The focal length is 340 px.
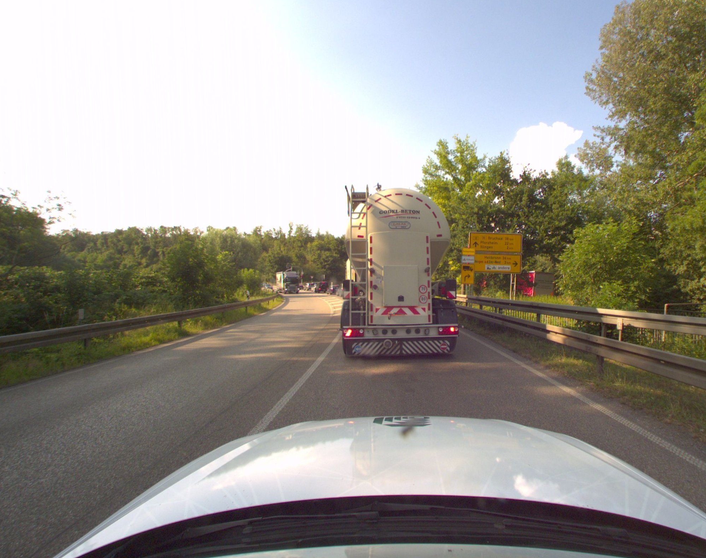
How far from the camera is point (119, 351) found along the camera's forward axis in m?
9.48

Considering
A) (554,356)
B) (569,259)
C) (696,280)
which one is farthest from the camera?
(696,280)

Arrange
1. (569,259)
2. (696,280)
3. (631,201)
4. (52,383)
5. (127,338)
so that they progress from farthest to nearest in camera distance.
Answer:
(631,201) > (696,280) > (569,259) > (127,338) > (52,383)

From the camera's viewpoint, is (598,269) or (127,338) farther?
(598,269)

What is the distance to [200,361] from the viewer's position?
306 inches

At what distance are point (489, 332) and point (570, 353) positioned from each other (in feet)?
10.1

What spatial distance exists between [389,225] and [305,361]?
3.35m

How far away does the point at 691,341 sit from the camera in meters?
7.81

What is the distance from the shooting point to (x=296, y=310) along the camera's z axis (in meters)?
23.7

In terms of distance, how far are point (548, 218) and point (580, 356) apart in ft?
63.2

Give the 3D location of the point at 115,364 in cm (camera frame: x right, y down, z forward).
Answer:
(-494, 179, 798)

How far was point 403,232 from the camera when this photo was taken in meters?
7.44

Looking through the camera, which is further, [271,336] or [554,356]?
[271,336]

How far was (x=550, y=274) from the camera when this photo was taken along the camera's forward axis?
38075mm

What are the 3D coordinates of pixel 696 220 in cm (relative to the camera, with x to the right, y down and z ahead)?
(1779, -302, 1571)

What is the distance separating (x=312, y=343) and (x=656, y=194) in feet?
94.7

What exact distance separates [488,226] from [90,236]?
23613 mm

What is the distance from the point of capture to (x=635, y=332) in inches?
260

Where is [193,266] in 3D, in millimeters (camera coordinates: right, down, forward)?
(-8289, -639, 19573)

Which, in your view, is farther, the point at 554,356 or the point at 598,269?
the point at 598,269

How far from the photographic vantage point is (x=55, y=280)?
73.1 ft

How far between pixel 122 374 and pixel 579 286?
16.7m

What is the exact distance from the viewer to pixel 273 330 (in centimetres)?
1276
